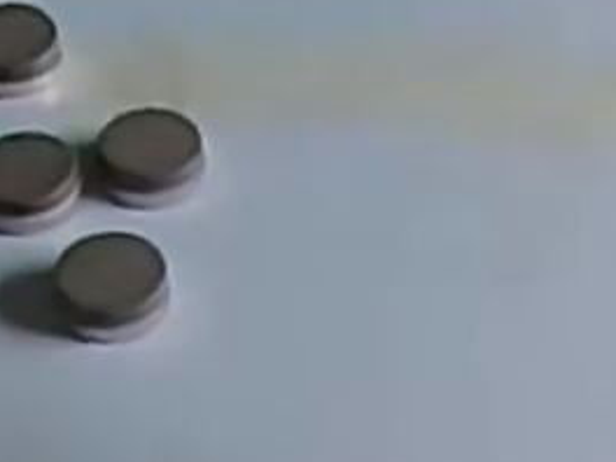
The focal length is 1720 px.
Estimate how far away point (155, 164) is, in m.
0.532
